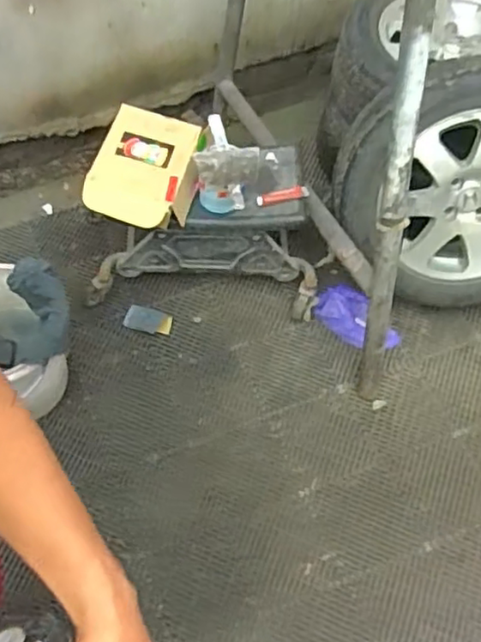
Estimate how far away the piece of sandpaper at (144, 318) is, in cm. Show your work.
Edges: (124, 316), (171, 327)
Actual size ≈ 13.0 cm
Size in the image = √((171 − 124)² + (327 − 316)²) = 48 px
Focal length ≈ 640 px
Distance = focal length × actual size ÷ size in the image = 640 × 13.0 ÷ 48 = 173.3 cm
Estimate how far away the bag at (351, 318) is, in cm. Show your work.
Edges: (323, 290), (392, 349)
Actual size ≈ 23.6 cm
Size in the image = √((392 − 323)² + (349 − 290)²) = 91 px
Distance = focal length × actual size ÷ size in the image = 640 × 23.6 ÷ 91 = 166.0 cm
